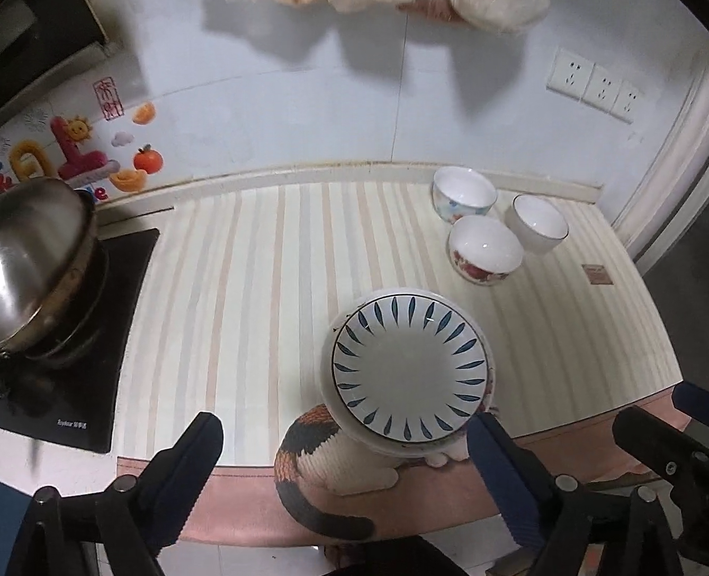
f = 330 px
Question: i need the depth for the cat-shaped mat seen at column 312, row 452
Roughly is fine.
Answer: 319mm.

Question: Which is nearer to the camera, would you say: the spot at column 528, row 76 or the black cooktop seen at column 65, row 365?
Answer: The black cooktop seen at column 65, row 365.

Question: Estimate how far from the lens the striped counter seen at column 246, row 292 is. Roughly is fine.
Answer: 440mm.

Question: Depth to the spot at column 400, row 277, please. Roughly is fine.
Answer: 465mm.

